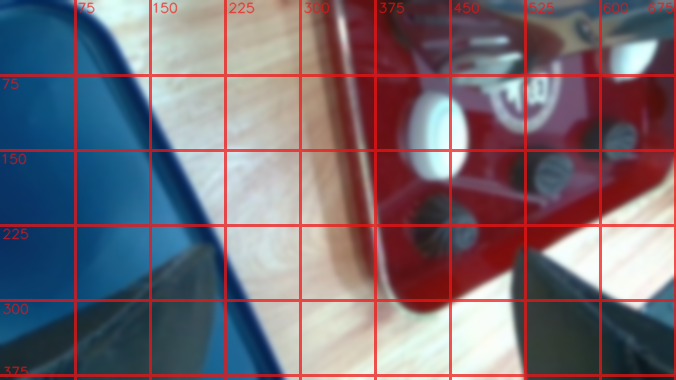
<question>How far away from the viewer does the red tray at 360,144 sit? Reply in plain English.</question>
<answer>About 242 mm.</answer>
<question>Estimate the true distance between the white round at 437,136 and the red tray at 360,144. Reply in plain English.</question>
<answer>Somewhere around 44 mm.</answer>
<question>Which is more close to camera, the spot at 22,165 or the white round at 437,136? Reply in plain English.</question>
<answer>The spot at 22,165 sits closer.</answer>
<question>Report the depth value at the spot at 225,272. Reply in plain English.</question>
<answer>Approximately 230 mm.</answer>
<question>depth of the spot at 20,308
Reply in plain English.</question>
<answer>Close to 196 mm.</answer>
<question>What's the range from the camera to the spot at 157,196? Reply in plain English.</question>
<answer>It's about 215 mm away.</answer>
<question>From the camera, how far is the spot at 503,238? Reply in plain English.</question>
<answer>About 318 mm.</answer>
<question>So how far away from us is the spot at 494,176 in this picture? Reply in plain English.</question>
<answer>Around 311 mm.</answer>
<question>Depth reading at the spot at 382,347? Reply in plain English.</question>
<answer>Estimated at 289 mm.</answer>
